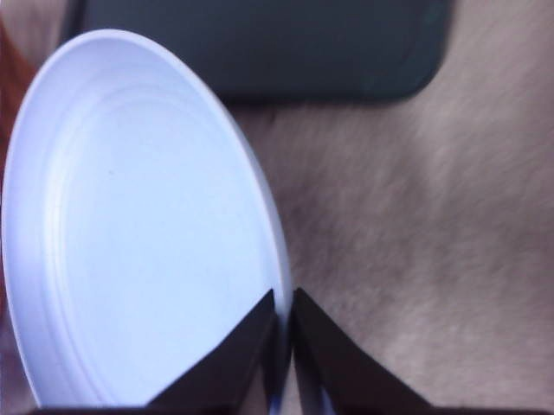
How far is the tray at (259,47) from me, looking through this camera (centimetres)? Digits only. 21.6
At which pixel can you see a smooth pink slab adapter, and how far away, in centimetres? not in view
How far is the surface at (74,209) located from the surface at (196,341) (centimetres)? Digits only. 10.8
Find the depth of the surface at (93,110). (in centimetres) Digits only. 18.4
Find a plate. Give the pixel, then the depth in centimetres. (131,233), 18.8 cm
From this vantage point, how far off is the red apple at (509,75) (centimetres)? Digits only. not in view
